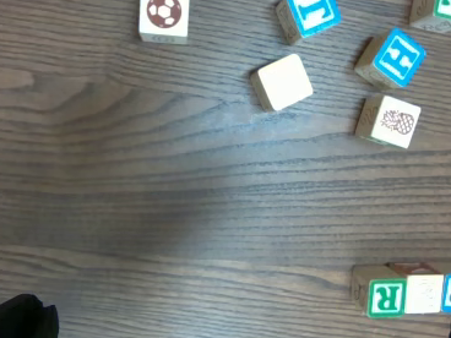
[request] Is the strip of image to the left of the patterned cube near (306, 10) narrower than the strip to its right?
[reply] No.
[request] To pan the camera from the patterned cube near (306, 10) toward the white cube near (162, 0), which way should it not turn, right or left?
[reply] Right.
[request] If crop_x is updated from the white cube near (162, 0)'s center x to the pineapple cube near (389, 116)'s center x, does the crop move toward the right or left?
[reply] Right.
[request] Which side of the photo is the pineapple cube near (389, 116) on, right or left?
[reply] Right.
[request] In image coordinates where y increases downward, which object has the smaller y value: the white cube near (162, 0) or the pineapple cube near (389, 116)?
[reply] The white cube.
